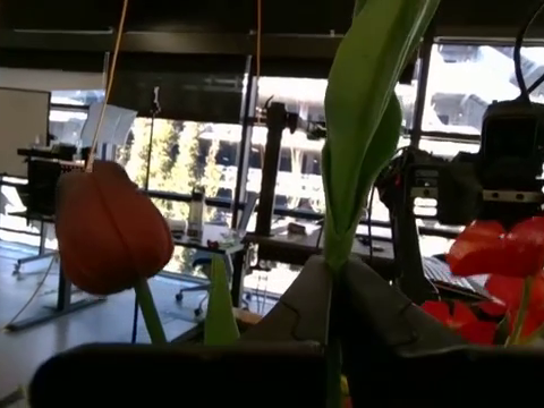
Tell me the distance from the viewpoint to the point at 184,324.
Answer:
The point at 184,324 sits about 2.69 metres away.
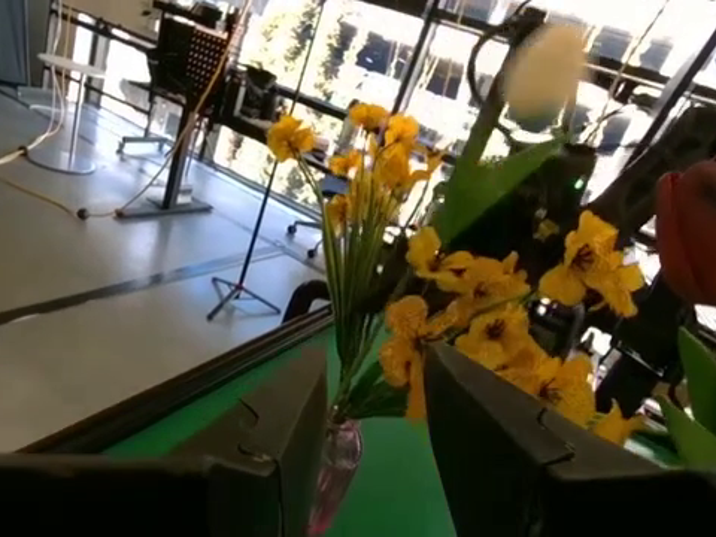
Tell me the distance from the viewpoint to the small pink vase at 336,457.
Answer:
The small pink vase at 336,457 sits about 0.31 metres away.
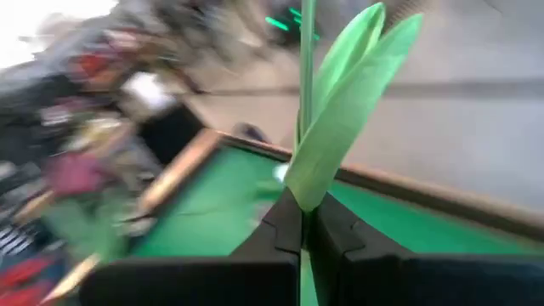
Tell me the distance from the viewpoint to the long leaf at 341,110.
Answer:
The long leaf at 341,110 sits about 0.08 metres away.
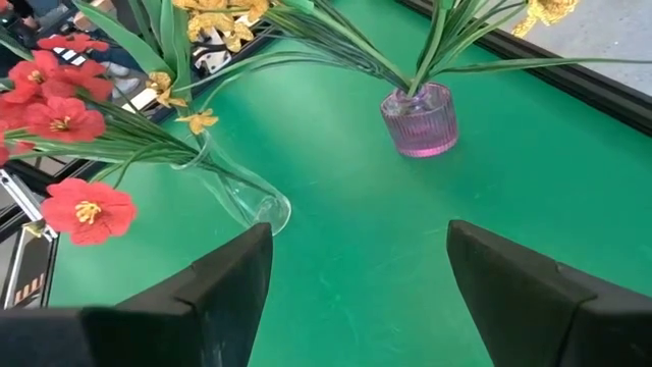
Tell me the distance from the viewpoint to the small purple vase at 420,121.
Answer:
The small purple vase at 420,121 sits about 0.32 metres away.
